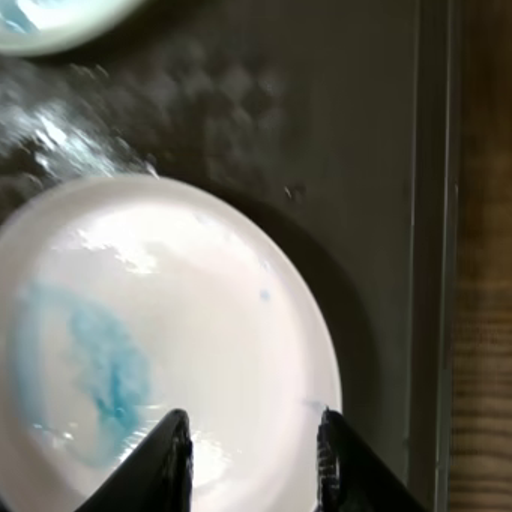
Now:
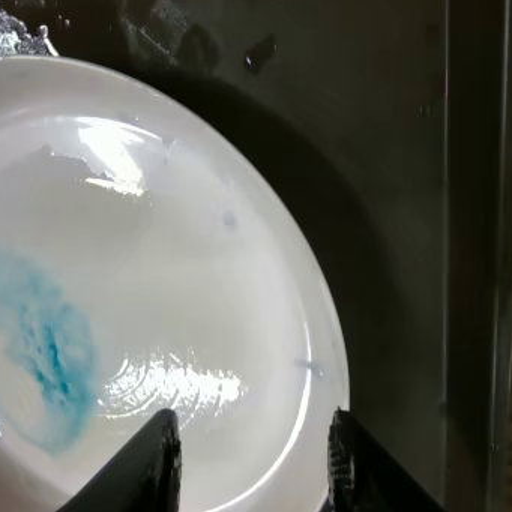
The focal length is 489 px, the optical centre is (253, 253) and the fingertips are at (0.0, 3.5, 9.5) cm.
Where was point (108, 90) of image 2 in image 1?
[194, 202]
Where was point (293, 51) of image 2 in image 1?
[319, 192]
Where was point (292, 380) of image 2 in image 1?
[298, 416]
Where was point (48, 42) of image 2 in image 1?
[151, 167]
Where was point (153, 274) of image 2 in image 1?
[203, 329]
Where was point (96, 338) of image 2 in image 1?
[152, 375]
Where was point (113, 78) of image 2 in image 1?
[200, 196]
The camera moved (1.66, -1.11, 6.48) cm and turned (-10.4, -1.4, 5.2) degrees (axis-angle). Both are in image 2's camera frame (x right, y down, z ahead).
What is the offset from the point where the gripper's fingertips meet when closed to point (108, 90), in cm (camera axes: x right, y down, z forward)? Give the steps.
In image 1: (194, 202)
Lens distortion: small
With the camera's turn undone = (194, 202) rotated by (10.4, 1.4, -5.2) degrees = (196, 115)
Shift in x = 196 - 108 = 88 px
Pixels from centre = 196 - 253 = -57 px
Depth = (focal length * move right - pixels from centre * move ahead) / shift = (489 * 1.66 - (-57) * 6.48) / 88 = (811.74 - (-369.36)) / 88 = 1181.1 / 88 = 13.4 cm
Right of the camera = (x - centre x) * depth / focal length = (108 - 253) * 13.4 / 489 = -4.0 cm
Down from the camera = (y - centre y) * depth / focal length = (90 - 253) * 13.4 / 489 = -4.5 cm
From the fingertips = (right, down, depth) - fingertips = (-4.0, -4.5, 13.4) - (0.0, 3.5, 9.5) = (-4.0, -8.0, 3.9) cm
Between the fingers? no
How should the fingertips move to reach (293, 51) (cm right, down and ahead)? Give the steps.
In image 1: (319, 192)
Lens distortion: small
With the camera's turn undone = (319, 192) rotated by (10.4, 1.4, -5.2) degrees = (324, 92)
Shift in y = 92 - 51 = 41 px
Pixels from centre = 92 - 253 = -161 px
Depth = (focal length * move down - pixels from centre * move ahead) / shift = (489 * (-1.11) - (-161) * 6.48) / 41 = (-542.79 - (-1043.28)) / 41 = 500.49 / 41 = 12.2 cm
Right of the camera = (x - centre x) * depth / focal length = (293 - 253) * 12.2 / 489 = 1.0 cm
Down from the camera = (y - centre y) * depth / focal length = (51 - 253) * 12.2 / 489 = -5.0 cm
From the fingertips = (right, down, depth) - fingertips = (1.0, -5.0, 12.2) - (0.0, 3.5, 9.5) = (1.0, -8.5, 2.7) cm
Between the fingers? no
